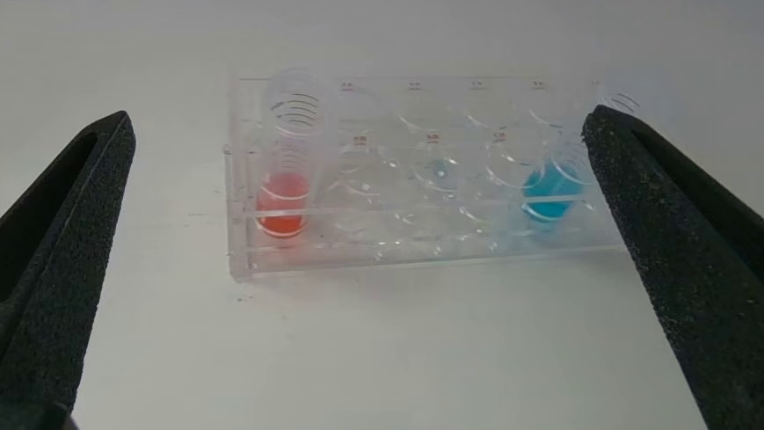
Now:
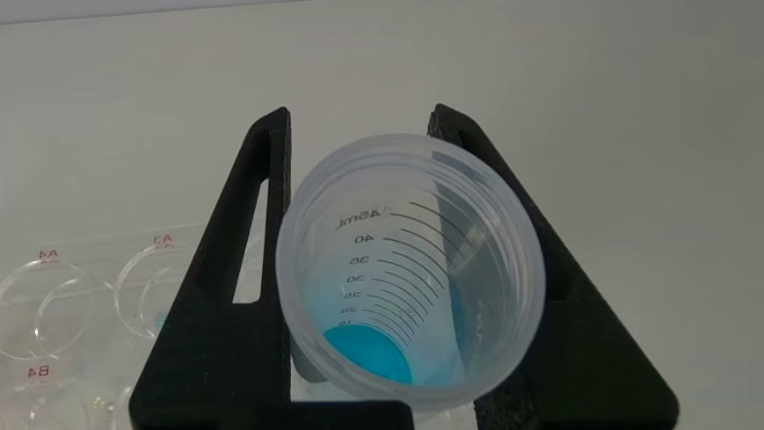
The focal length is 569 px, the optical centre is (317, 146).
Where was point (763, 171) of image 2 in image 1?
out of view
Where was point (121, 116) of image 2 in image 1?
[361, 51]
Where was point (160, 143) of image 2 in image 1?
[393, 71]
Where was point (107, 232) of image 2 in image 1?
[371, 122]
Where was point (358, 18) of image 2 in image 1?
[516, 3]
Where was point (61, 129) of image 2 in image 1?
[320, 56]
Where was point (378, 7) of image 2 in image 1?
out of view
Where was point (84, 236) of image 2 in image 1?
[356, 123]
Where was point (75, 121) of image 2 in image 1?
[329, 51]
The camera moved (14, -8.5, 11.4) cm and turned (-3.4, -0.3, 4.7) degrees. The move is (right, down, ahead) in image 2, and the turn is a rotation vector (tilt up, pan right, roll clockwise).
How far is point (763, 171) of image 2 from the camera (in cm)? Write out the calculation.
In image 1: out of view, so can't triangulate
Depth ≈ 33.1 cm
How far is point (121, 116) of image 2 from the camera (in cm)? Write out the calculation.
In image 1: (361, 51)
Lens distortion: small
With the camera's turn undone = (361, 51) rotated by (3.4, 0.3, -4.7) degrees = (355, 12)
Disparity in x = 355 - 121 = 234 px
Pixels from centre = 355 - 317 = 38 px
Depth = (focal length * move right - pixels from centre * move ahead) / disparity = (569 * 14 - 38 * 11.4) / 234 = (7966 - 433.2) / 234 = 7532.8 / 234 = 32.2 cm
